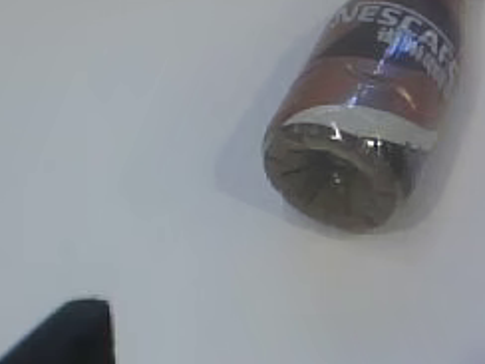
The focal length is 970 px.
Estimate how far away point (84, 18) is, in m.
0.44
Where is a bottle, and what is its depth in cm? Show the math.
Pixel: (378, 70)
Opposite edges: (321, 38), (450, 103)
Apparent size = √((450 - 321)² + (103 - 38)²) = 144 px
True size ≈ 5.5 cm
Distance = focal length · true size / apparent size = 970 · 5.5 / 144 = 37.0 cm
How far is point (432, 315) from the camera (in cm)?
35.5
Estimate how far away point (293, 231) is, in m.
0.38
